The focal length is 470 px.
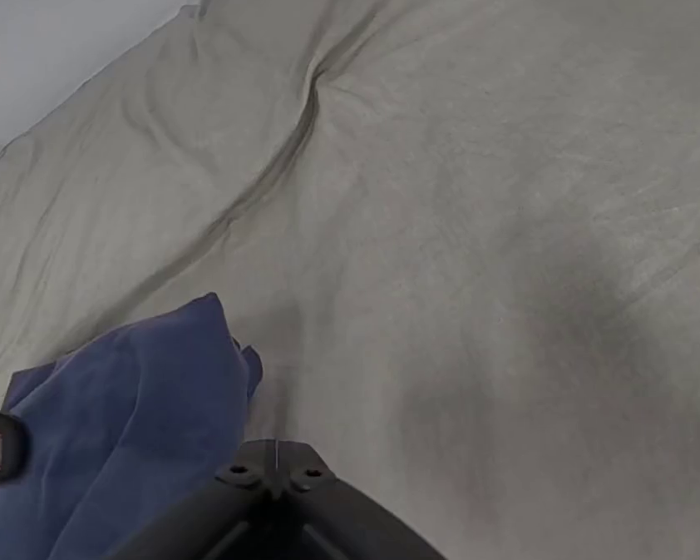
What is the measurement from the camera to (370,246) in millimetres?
263

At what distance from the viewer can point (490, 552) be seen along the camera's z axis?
155 mm

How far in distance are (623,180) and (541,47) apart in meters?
0.128

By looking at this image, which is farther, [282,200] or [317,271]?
[282,200]

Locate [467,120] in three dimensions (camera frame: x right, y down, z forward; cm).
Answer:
(7.5, -9.7, 27.9)

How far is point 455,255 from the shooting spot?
0.235m

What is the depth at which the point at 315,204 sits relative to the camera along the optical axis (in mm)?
300

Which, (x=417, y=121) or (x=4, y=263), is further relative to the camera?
(x=4, y=263)

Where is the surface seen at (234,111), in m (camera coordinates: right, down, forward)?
(-0.109, -0.163, 0.427)

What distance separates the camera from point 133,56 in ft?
2.844

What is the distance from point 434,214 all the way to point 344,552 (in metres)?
0.205

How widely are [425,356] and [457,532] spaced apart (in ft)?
0.259

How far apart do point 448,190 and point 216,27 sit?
1.866ft

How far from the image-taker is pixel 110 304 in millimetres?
347

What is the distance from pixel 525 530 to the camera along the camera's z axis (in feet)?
0.506

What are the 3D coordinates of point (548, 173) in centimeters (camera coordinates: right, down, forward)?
(10.6, -5.3, 23.3)

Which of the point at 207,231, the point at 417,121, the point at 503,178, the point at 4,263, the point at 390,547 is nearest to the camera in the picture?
the point at 390,547

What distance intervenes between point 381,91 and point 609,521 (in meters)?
0.298

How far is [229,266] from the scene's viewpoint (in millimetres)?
312

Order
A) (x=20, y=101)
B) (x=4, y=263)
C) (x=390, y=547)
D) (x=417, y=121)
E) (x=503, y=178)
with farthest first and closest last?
(x=20, y=101)
(x=4, y=263)
(x=417, y=121)
(x=503, y=178)
(x=390, y=547)

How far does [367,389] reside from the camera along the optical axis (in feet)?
0.709

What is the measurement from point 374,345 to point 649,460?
13.3 centimetres

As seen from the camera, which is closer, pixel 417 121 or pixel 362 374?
pixel 362 374
